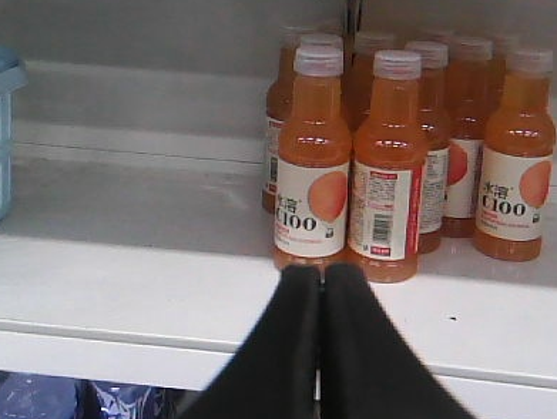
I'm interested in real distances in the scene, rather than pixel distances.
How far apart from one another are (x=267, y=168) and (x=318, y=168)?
0.166m

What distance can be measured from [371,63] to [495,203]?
17.4 cm

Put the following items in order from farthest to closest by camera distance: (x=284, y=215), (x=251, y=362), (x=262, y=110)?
(x=262, y=110) > (x=284, y=215) > (x=251, y=362)

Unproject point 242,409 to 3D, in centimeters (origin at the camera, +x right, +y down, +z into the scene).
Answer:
(-0.4, 2.1, 7.7)

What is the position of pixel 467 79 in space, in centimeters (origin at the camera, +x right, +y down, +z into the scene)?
(18.3, -12.5, 66.4)

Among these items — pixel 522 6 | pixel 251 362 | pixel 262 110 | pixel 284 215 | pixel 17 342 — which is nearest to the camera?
pixel 251 362

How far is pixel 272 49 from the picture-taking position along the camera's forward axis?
79.0 cm

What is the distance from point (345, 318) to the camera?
0.097 metres

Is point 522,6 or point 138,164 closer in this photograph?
point 522,6

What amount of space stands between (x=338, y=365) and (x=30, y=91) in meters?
0.837

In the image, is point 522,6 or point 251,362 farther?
point 522,6

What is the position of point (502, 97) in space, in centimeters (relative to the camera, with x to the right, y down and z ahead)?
(20.6, -10.3, 63.5)

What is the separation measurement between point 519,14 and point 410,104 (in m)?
0.250

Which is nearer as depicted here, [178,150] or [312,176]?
[312,176]

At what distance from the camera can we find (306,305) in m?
0.101

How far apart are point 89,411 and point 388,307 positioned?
13.49 inches

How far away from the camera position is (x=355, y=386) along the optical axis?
0.082 m

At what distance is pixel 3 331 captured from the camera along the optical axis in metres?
0.547

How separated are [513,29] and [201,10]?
0.346 m

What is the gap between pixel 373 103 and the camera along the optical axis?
58.4 centimetres

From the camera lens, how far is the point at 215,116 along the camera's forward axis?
0.831 metres

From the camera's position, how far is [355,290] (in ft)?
0.352

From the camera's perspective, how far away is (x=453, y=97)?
667mm
